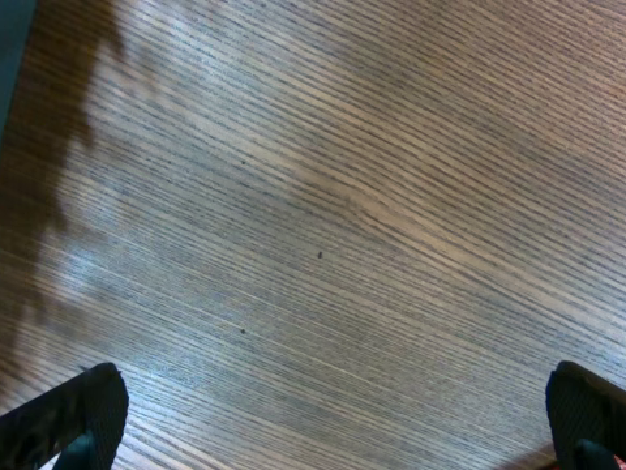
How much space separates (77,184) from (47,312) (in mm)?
58

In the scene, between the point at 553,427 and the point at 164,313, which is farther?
the point at 164,313

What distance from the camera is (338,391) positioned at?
0.174 meters

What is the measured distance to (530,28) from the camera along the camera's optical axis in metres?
0.139

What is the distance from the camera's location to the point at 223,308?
0.572 ft

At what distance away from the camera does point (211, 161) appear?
163 mm

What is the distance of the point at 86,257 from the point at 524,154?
0.175 m

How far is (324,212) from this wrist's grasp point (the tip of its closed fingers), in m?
0.078

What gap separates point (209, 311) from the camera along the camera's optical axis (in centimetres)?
17.5

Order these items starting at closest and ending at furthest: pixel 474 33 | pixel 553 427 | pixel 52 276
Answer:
1. pixel 553 427
2. pixel 474 33
3. pixel 52 276

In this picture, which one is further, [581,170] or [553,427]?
[581,170]

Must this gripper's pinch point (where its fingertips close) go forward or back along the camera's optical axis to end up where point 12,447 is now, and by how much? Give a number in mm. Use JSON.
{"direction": "back", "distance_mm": 29}

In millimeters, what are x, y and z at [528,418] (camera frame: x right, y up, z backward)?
(88, -74, -165)

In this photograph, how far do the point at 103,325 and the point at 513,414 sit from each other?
17.4cm

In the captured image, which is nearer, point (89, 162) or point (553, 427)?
point (553, 427)

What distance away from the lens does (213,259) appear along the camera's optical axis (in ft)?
0.560

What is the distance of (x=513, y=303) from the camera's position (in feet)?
0.516

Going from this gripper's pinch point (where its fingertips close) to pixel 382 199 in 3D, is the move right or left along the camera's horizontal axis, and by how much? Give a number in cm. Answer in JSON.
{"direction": "right", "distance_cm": 2.1}

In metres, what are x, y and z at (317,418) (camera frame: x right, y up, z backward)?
(0.002, -0.077, -0.178)

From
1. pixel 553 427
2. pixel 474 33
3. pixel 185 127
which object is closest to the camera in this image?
pixel 553 427

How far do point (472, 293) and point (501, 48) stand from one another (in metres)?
0.088

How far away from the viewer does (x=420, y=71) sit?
146mm

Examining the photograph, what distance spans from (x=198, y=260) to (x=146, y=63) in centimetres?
7.6

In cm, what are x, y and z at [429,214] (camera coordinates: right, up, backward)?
(4.3, 0.8, -15.5)

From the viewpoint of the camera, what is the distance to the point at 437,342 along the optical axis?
0.539 feet

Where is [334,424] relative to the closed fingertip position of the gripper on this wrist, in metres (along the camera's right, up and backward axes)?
(0.004, -0.046, -0.083)

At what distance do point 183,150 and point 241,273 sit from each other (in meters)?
0.052
